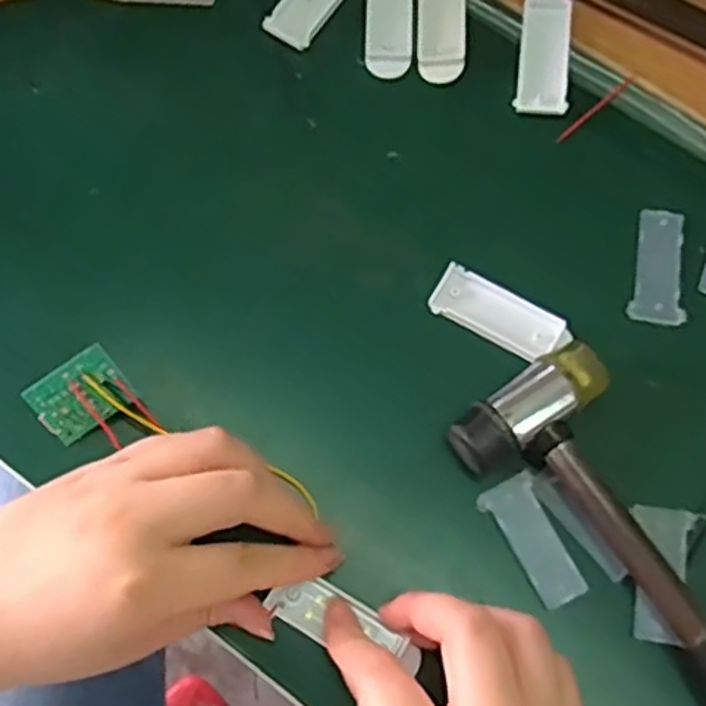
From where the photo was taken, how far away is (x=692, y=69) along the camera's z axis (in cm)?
37.1

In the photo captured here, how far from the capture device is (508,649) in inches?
10.32

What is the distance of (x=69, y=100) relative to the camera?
36.4 cm

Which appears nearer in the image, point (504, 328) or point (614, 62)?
point (504, 328)

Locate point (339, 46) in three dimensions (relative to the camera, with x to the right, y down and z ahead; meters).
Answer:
(-0.006, -0.133, 0.375)

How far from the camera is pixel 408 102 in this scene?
369mm

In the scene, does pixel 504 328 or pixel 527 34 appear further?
pixel 527 34

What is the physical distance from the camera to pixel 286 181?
0.355 meters

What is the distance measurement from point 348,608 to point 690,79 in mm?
261

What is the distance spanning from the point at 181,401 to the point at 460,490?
0.112m

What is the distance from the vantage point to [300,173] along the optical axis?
357 millimetres

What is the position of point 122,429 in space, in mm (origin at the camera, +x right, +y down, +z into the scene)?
(-88, 29, 318)

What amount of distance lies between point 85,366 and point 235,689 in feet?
2.587

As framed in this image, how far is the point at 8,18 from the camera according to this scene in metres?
0.374

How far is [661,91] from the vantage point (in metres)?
0.369

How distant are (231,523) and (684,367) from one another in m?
0.186

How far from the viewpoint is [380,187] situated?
357mm

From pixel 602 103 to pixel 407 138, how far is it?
0.083 metres

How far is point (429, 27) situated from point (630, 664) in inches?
10.59

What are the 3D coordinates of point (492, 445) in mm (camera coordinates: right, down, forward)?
(49, 33, 301)
